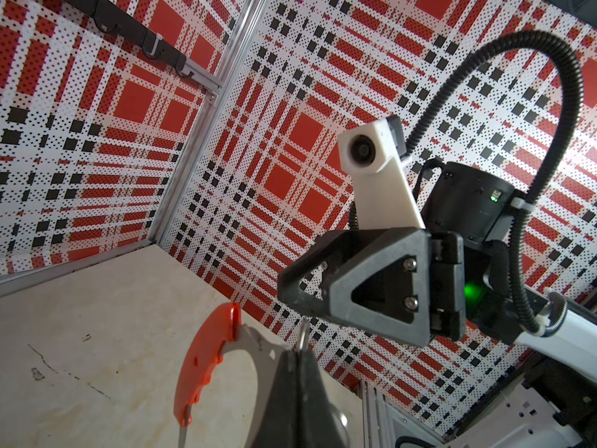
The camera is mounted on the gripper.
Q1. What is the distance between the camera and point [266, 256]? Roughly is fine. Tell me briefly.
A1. Roughly 74 centimeters from the viewpoint.

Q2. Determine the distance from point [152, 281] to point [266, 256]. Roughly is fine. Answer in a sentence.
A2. I'd say 29 centimeters.

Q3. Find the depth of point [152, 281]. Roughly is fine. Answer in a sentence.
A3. It's 61 centimeters away.

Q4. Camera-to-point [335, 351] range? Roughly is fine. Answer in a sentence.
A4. The depth is 74 centimeters.

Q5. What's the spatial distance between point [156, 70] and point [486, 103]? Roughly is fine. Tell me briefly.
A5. About 70 centimeters.

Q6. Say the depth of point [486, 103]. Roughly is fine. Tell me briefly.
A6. About 56 centimeters from the camera.

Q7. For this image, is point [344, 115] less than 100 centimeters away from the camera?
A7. Yes.

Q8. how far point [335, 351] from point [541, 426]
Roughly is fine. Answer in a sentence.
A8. I'd say 46 centimeters.

